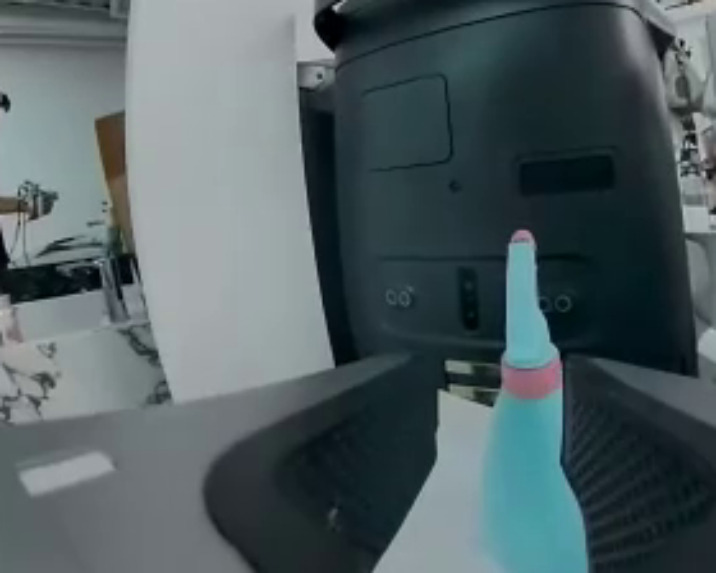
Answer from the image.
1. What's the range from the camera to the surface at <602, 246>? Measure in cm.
38.8 centimetres
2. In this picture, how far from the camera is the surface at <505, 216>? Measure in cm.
44.5 centimetres
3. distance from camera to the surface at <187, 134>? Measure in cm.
50.6 centimetres
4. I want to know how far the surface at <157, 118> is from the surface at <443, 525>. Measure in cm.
52.8 centimetres
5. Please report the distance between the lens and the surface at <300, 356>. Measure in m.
0.653 metres
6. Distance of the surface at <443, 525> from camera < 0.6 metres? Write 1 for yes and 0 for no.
1
